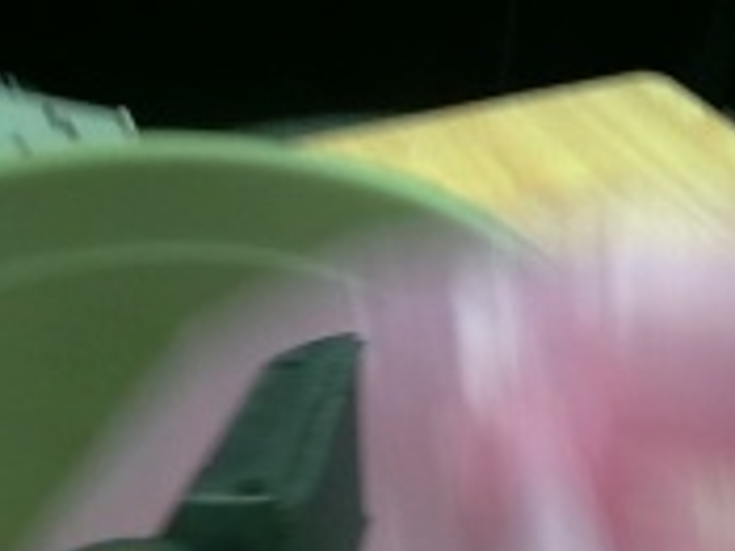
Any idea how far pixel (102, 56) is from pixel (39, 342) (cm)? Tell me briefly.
Straight-line distance, pixel (102, 56) to pixel (39, 342): 116.6 cm.
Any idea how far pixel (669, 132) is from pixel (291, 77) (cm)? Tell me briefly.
Straight-line distance, pixel (669, 132) to pixel (291, 77): 90.9 cm.
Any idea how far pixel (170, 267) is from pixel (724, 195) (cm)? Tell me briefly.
Straight-line distance, pixel (170, 267) to pixel (724, 195): 45.3 cm.
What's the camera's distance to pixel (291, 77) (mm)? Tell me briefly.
From the viewpoint of this photo, pixel (291, 77) is 1479 mm away.
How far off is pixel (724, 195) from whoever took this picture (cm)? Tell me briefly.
From where the picture was taken, pixel (724, 195) is about 59.2 cm away.
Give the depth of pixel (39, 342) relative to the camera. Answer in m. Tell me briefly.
The distance from the camera to pixel (39, 342) is 0.247 m.
